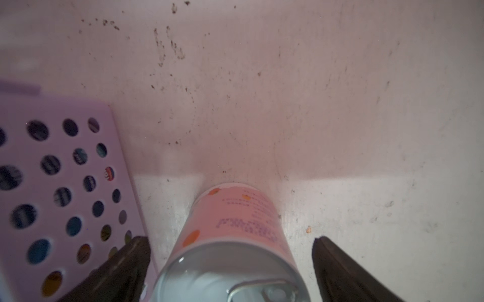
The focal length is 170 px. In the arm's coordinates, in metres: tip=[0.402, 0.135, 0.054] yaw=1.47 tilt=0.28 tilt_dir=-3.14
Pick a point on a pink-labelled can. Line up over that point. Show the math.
Pink-labelled can: at (236, 222)
Where the gripper would land: (234, 246)
Gap right in the picture ~ 0.001 m
Gap up in the picture ~ 0.019 m
Picture right, in the arm's axes = (cos(yaw), sin(yaw)) = (cos(1.47), sin(1.47)) = (0.101, 0.995)
Picture up, in the arm's axes = (-sin(yaw), cos(yaw)) = (-0.995, 0.101)
Move = gap right * picture right + gap up * picture up = 0.001 * (0.101, 0.995) + 0.019 * (-0.995, 0.101) = (-0.019, 0.003) m
Goal = tip + move = (0.402, 0.135) + (-0.019, 0.003) = (0.383, 0.138) m
Distance to move = sqrt((-0.019)**2 + 0.003**2) = 0.019 m
Lined up already (within 0.02 m)? 0.019 < 0.02, so yes
